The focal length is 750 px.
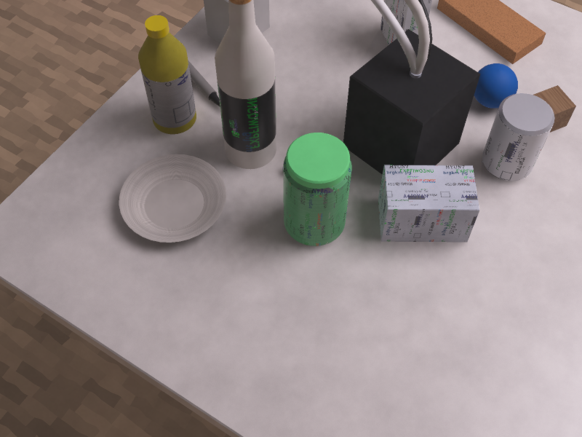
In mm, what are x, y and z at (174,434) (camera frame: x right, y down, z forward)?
(-242, 446, 1550)

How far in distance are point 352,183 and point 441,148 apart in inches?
5.32

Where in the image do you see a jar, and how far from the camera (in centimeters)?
[316,188], 90.0 centimeters

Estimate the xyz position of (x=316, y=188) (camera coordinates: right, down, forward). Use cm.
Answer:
(3.0, -3.6, 90.0)

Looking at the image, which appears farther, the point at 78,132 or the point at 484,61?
the point at 484,61

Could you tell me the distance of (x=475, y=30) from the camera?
1.223 meters

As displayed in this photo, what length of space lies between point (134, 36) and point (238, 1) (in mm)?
1408

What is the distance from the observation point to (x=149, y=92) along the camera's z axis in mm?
1054

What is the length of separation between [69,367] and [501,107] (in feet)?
3.584

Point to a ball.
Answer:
(495, 84)

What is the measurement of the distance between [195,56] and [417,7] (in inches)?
16.83

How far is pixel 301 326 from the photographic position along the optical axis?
3.118 ft

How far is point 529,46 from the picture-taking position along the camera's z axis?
1.195 metres

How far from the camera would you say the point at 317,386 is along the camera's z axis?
90.8 centimetres

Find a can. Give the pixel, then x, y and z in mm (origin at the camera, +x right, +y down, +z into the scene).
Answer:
[517, 136], at (300, -108, 991)

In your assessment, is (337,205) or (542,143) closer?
(337,205)

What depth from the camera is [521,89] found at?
1169 millimetres

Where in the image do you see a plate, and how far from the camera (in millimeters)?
(172,198), 1051 millimeters

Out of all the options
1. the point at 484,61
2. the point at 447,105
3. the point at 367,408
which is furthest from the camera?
the point at 484,61

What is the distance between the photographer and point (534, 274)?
3.254 feet

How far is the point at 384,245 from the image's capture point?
3.331ft
